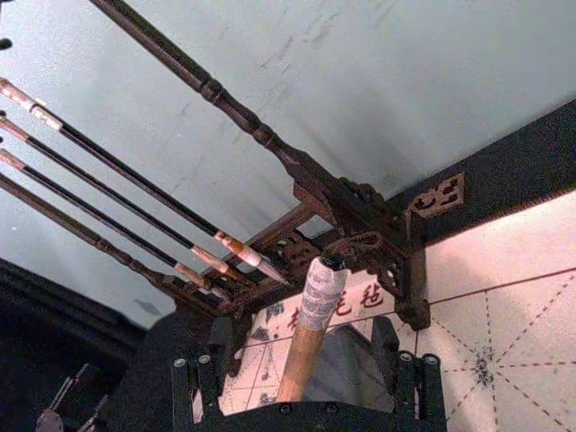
Of the spot at pixel (226, 187) and the spot at pixel (382, 80), which sits deeper in the scene?
The spot at pixel (226, 187) lies farther out.
Can you tell how far the spot at pixel (497, 265) is from the camera? No need to be exact.
226 mm.
is the spot at pixel (93, 310) behind the handle located at (301, 352) depth-wise
Yes.
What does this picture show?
A gripper's view of a wooden stick with a whitish wrapped end, in front of a dark carved wooden rack with brushes hanging on it, above a pale mat with printed grid lines.
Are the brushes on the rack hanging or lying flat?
Hanging, tips down
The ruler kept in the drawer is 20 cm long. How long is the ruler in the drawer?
The ruler in the drawer is 20 cm long.
